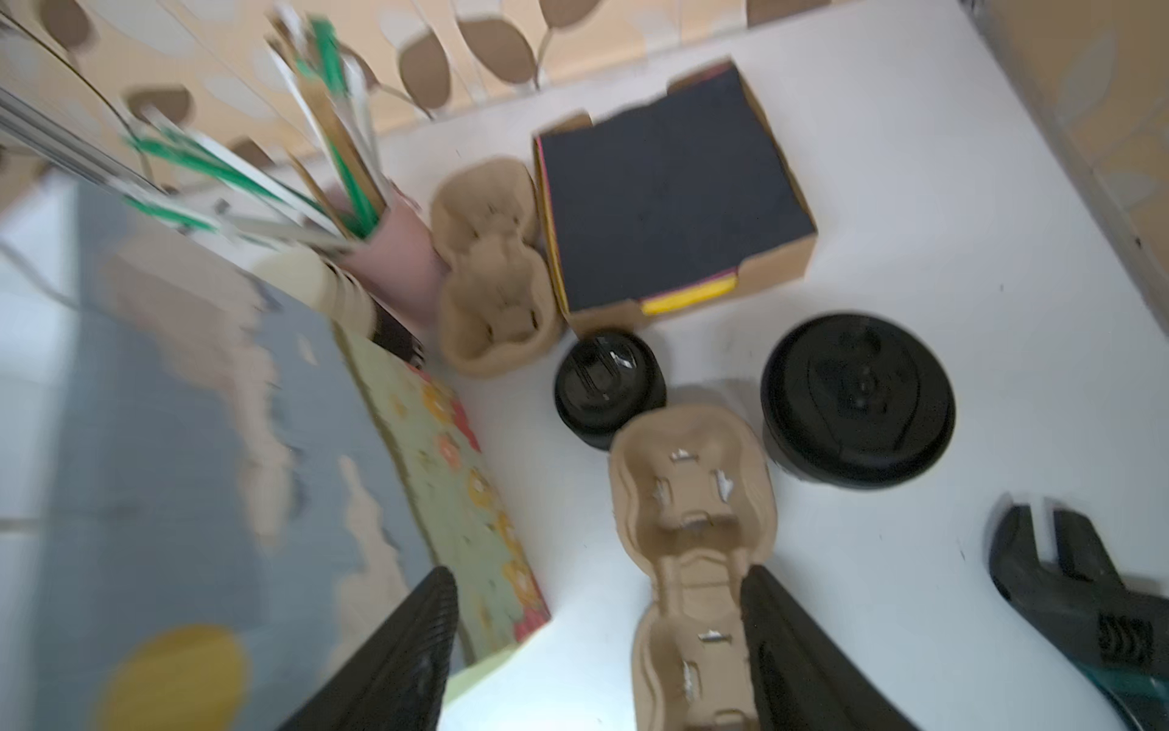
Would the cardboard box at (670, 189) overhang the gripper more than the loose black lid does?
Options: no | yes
yes
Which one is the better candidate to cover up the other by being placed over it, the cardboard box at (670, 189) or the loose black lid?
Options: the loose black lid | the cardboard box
the cardboard box
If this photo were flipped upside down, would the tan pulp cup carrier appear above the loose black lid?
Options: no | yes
yes
